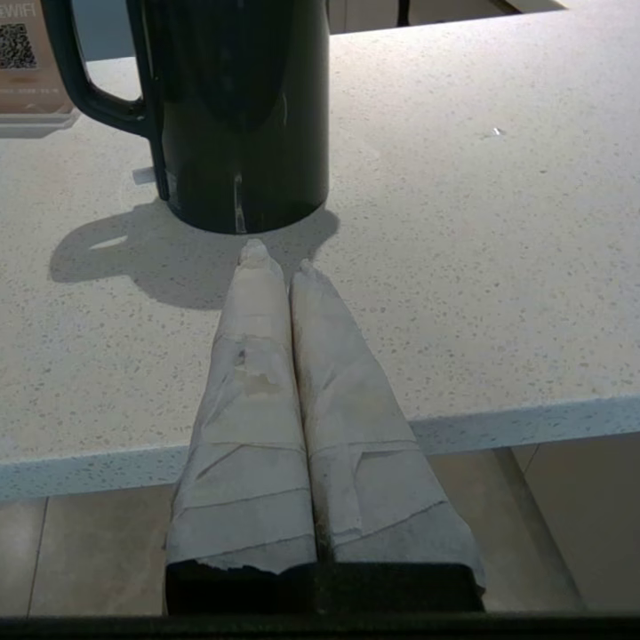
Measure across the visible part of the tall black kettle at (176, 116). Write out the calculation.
Real size: about 17.1 cm
Opposite edges: (90, 116), (327, 116)
Apparent size = 327 - 90 = 237 px
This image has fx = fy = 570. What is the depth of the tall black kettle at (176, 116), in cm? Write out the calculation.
Depth = focal length * real size / apparent size = 570 * 17.1 / 237 = 41.1 cm
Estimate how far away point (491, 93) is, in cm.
58.1
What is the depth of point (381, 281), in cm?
39.7
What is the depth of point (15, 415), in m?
0.335
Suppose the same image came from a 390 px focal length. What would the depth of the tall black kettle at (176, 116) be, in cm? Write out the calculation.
Depth = focal length * real size / apparent size = 390 * 17.1 / 237 = 28.1 cm
